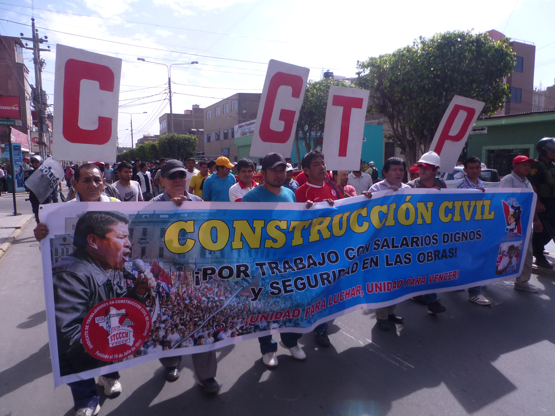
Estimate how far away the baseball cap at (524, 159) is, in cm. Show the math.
Opposite edges: (512, 162), (534, 160)
Physical size ≈ 28.4 cm
Apparent size = √((534 - 512)² + (162 - 160)²) = 22 px
Focal length ≈ 380 px
Distance = focal length × physical size / apparent size = 380 × 28.4 / 22 = 490.5 cm
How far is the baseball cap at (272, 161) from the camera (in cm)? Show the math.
Opposite edges: (261, 165), (285, 158)
Physical size ≈ 19.4 cm
Apparent size = √((285 - 261)² + (165 - 158)²) = 25 px
Distance = focal length × physical size / apparent size = 380 × 19.4 / 25 = 294.9 cm
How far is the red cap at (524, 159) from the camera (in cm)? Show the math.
Opposite edges: (512, 162), (534, 160)
Physical size ≈ 28.4 cm
Apparent size = √((534 - 512)² + (162 - 160)²) = 22 px
Distance = focal length × physical size / apparent size = 380 × 28.4 / 22 = 490.5 cm
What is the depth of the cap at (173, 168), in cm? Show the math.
Opposite edges: (160, 176), (185, 169)
Physical size ≈ 18.9 cm
Apparent size = √((185 - 160)² + (176 - 169)²) = 26 px
Distance = focal length × physical size / apparent size = 380 × 18.9 / 26 = 276.2 cm
